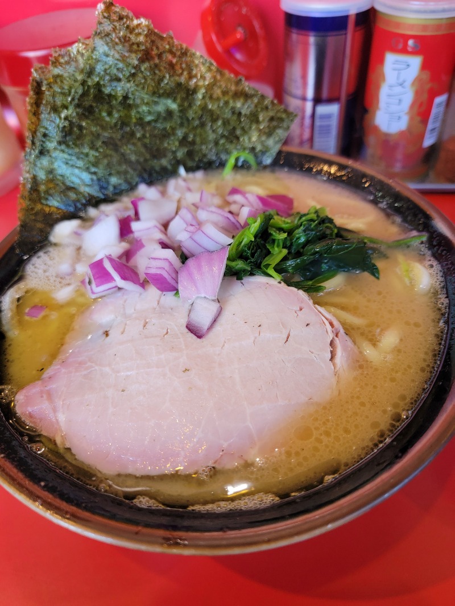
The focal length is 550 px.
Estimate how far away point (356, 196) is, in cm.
26.2
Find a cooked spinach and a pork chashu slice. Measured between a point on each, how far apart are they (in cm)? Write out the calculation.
Cooked spinach: at (303, 248), depth ≈ 22.4 cm
Pork chashu slice: at (188, 378), depth ≈ 18.6 cm
Difference across the image ≈ 6.5 cm
Depth difference = 22.4 − 18.6 = 3.8 cm
Straight-line distance = √(difference across the image² + depth difference²) = √(6.5² + 3.8²) = 7.5 cm
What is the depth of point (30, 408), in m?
0.188
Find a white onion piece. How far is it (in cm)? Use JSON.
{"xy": [202, 274], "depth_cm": 20.0}
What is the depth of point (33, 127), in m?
0.232
